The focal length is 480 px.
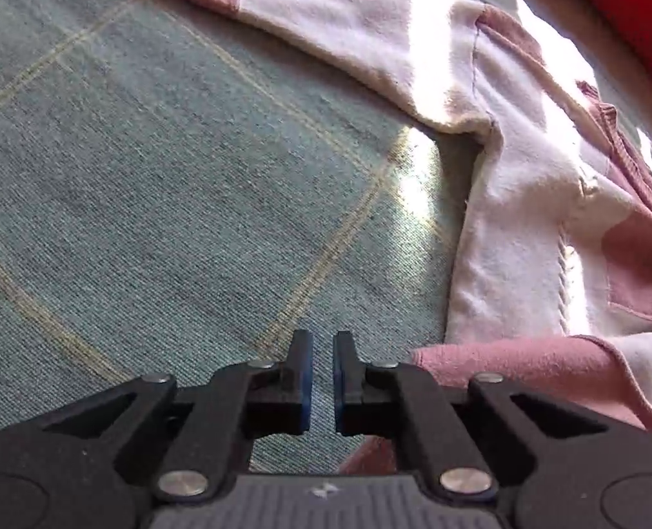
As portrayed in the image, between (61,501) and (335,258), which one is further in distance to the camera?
(335,258)

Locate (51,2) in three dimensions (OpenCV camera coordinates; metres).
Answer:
(-0.137, -0.127, 0.183)

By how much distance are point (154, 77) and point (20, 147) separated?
0.072 meters

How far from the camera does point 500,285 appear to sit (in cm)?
26.0

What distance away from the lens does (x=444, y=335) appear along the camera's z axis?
0.245 metres

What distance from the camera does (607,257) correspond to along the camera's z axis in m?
0.324

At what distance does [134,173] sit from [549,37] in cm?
43.2

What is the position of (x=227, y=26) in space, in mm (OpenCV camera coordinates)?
(-53, -127, 231)

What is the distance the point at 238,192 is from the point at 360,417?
0.136 meters

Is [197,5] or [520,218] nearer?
[197,5]

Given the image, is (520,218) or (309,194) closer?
(309,194)

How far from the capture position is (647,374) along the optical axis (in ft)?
0.863

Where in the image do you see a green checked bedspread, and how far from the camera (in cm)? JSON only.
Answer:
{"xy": [71, 154], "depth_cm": 17.7}

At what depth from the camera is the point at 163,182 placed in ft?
0.638

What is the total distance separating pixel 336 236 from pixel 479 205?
3.53 inches

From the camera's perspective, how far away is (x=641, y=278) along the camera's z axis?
0.335 meters

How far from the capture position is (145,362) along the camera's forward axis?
6.77 inches

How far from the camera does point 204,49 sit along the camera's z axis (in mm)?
220
